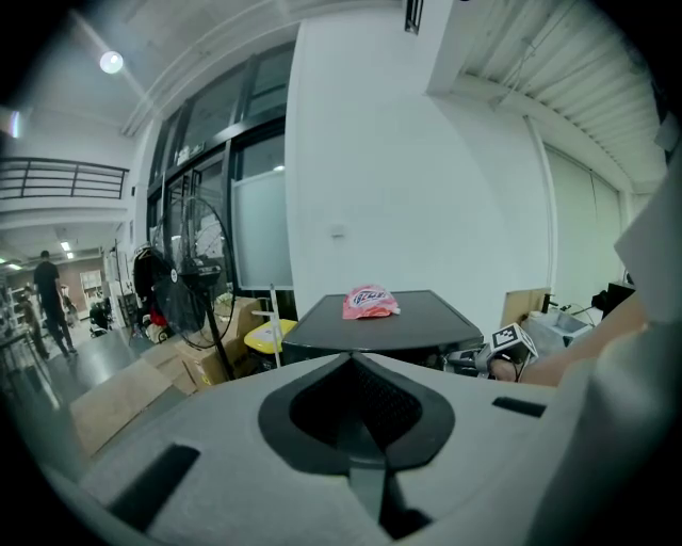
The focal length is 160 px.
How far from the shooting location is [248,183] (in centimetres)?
150.2

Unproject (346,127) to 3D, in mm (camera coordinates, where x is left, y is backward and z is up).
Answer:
(-11, -960, 1094)

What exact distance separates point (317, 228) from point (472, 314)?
1367 millimetres

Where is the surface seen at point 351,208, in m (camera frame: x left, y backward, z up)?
(-0.039, -1.067, 0.452)

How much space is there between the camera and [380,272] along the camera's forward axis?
111.2 cm

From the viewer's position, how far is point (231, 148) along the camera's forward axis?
140.7cm

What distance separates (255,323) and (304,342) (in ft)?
3.936

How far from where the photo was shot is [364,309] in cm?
59.4

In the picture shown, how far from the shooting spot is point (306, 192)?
109.0cm

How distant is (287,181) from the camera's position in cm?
108.0

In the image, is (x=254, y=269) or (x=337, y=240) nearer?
(x=337, y=240)

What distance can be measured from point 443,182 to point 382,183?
44.4cm

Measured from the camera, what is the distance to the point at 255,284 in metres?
1.682

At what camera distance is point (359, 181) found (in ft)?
3.368

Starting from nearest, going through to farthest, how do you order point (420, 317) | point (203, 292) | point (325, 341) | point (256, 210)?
point (325, 341)
point (420, 317)
point (203, 292)
point (256, 210)

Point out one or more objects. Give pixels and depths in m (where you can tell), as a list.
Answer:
- bag (368, 304): 0.613 m
- machine (512, 343)

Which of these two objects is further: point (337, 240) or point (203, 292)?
point (337, 240)

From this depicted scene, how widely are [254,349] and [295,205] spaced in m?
1.084
